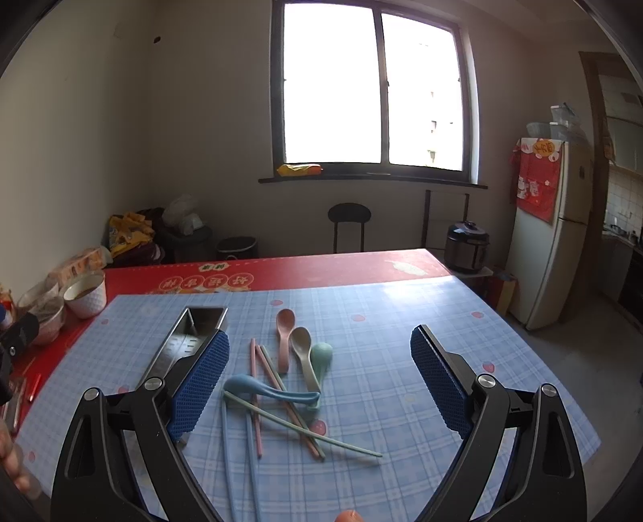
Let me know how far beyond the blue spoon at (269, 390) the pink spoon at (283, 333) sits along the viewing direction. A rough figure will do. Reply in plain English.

With the blue spoon at (269, 390) set to zero depth, the pink spoon at (283, 333) sits at 12 cm.

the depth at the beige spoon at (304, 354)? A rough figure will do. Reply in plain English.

Relative to the camera, the beige spoon at (304, 354) sits at a depth of 37 cm.

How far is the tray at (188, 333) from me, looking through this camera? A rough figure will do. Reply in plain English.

The camera sees the tray at (188, 333) at a depth of 44 cm.

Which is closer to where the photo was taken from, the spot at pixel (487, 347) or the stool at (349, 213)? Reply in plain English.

Of the spot at pixel (487, 347) and the stool at (349, 213), the lower depth value goes to the spot at pixel (487, 347).

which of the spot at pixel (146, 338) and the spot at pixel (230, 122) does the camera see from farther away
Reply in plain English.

Of the two, the spot at pixel (146, 338) and the spot at pixel (230, 122), the farther is the spot at pixel (230, 122).

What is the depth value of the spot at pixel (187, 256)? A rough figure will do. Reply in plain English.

The depth at the spot at pixel (187, 256) is 130 cm.

